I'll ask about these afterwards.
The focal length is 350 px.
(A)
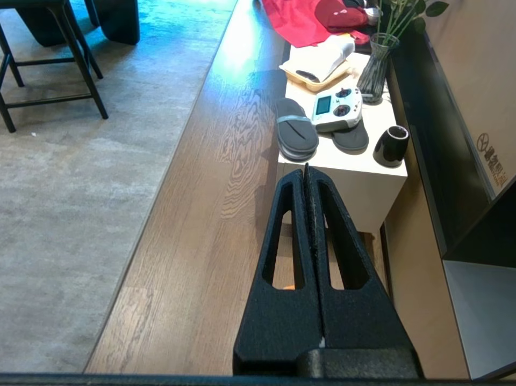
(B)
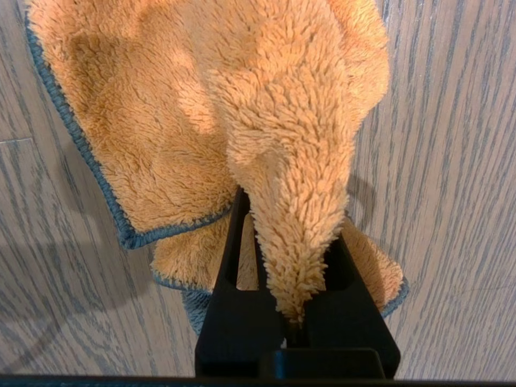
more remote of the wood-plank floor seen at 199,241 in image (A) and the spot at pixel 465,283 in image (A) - The wood-plank floor seen at 199,241 in image (A)
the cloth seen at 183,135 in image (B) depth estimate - 12 cm
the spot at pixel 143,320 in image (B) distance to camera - 18 cm
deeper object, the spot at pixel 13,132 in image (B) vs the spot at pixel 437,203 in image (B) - The spot at pixel 437,203 in image (B)
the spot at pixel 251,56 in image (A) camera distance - 215 cm
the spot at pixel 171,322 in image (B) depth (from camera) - 18 cm
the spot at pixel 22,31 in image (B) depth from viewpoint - 11 cm
